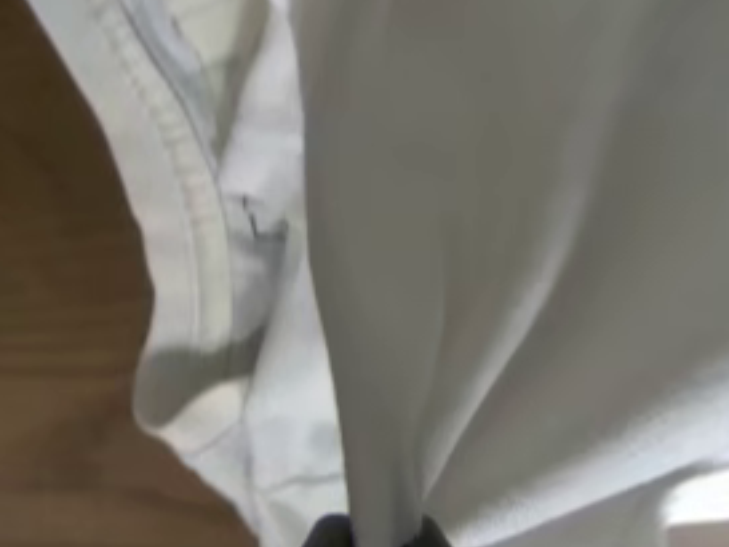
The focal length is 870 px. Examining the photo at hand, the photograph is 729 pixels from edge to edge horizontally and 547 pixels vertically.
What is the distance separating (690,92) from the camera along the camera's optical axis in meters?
0.164

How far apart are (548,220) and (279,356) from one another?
7.0 centimetres

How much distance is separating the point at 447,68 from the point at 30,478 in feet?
0.666

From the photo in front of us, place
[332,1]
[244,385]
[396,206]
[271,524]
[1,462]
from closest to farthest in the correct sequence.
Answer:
1. [332,1]
2. [396,206]
3. [244,385]
4. [271,524]
5. [1,462]

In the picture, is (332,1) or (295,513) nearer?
(332,1)

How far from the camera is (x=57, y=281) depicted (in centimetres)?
22.9

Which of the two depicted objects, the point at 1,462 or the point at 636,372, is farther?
the point at 1,462

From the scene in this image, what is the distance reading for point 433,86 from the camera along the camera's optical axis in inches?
6.62

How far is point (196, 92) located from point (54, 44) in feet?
0.105

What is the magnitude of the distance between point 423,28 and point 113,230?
3.82 inches

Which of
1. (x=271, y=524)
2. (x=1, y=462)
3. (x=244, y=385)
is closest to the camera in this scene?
(x=244, y=385)

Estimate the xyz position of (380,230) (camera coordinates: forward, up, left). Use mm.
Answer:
(186, 9, -4)

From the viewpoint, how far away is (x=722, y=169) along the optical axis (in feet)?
0.564

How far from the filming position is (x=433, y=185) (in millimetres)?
179

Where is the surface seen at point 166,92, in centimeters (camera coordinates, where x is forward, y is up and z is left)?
(18.7, 3.9, 4.3)

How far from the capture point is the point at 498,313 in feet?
0.606

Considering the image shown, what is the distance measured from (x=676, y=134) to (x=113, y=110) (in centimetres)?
12.0

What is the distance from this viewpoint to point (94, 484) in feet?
0.919

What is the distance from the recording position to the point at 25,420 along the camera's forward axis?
0.267 m

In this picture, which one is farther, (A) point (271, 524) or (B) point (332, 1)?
(A) point (271, 524)

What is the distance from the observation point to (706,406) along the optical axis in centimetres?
19.4

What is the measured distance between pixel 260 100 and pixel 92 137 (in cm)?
4.8

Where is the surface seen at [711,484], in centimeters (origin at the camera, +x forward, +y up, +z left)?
(21.4, -5.2, -8.6)
